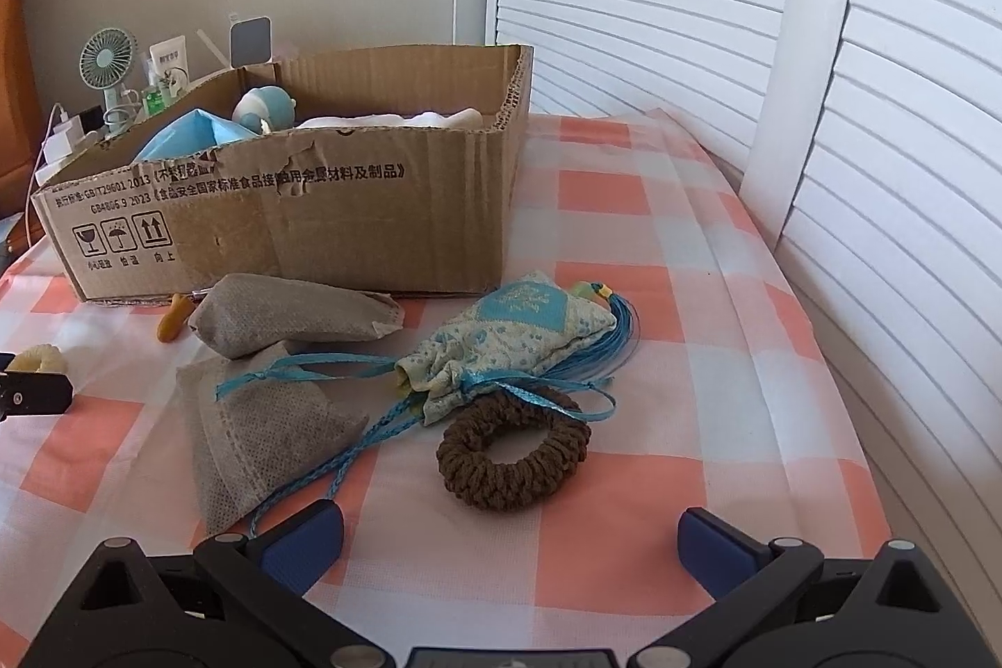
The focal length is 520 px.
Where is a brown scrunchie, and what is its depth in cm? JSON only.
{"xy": [481, 482], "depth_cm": 14.6}
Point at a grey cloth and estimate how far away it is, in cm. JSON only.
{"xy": [249, 312], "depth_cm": 16.4}
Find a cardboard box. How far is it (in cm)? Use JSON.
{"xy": [384, 208], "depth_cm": 18.4}
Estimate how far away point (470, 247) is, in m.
0.20
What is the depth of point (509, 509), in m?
0.15
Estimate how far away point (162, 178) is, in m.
0.17
